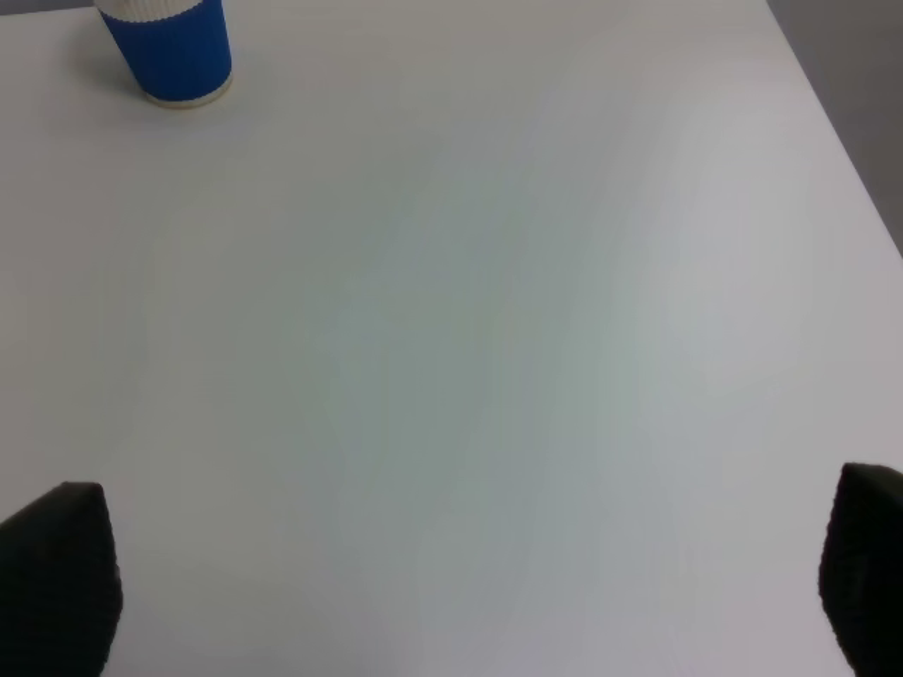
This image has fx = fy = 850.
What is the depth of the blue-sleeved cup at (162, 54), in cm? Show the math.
Actual span ≈ 6.0 cm
Edge pixels: (122, 54), (230, 54)
Span in pixels = 230 − 122 = 108 px
Depth = focal length × actual span / span in pixels = 850 × 6.0 / 108 = 47.2 cm
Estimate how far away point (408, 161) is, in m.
0.475
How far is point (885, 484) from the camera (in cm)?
11.1
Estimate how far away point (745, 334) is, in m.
0.390
